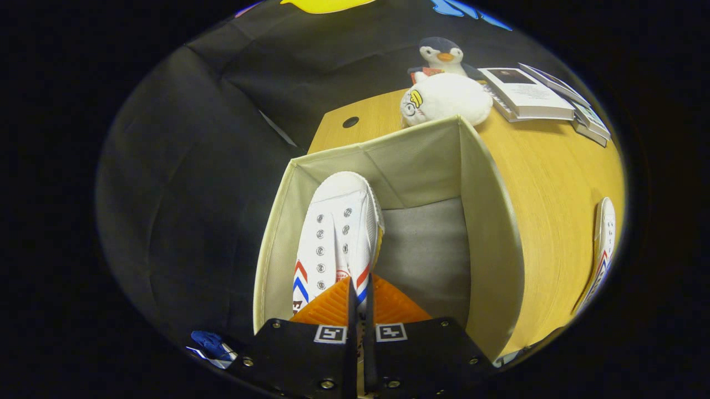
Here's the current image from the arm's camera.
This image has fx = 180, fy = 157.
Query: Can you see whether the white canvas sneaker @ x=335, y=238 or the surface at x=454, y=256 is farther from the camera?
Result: The surface at x=454, y=256.
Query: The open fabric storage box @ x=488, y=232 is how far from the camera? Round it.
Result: 12 centimeters.
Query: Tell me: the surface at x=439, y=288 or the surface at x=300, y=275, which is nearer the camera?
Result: The surface at x=300, y=275.
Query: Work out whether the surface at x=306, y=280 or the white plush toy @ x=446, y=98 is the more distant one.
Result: The white plush toy @ x=446, y=98.
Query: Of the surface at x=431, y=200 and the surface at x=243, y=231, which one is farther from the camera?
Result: The surface at x=243, y=231.
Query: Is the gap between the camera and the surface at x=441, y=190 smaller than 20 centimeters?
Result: No.
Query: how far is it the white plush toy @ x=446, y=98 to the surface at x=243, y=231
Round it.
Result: 82 centimeters.
